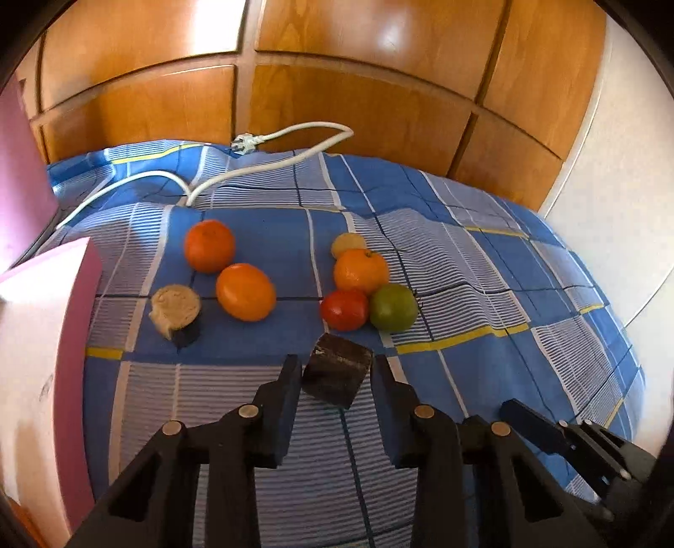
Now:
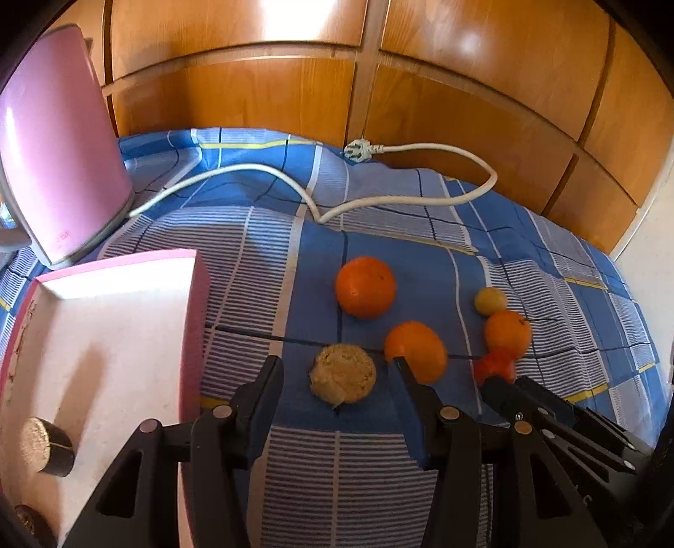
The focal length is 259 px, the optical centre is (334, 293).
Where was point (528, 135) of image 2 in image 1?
[415, 101]
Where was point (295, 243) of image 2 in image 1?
[165, 224]
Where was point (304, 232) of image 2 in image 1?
[172, 215]
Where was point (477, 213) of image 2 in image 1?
[355, 179]
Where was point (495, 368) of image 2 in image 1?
[339, 303]
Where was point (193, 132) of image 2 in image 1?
[106, 151]
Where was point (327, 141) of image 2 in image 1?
[215, 140]
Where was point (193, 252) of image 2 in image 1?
[87, 239]
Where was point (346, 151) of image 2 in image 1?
[233, 146]
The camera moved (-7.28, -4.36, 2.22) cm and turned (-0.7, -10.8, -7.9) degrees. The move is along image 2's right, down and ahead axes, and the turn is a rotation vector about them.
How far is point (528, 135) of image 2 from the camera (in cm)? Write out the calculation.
In image 1: (415, 101)
Lens distortion: too large to triangulate
Depth ≈ 25.6 cm
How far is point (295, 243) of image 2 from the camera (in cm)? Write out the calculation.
In image 1: (165, 224)
Lens distortion: too large to triangulate
Depth ≈ 18.8 cm
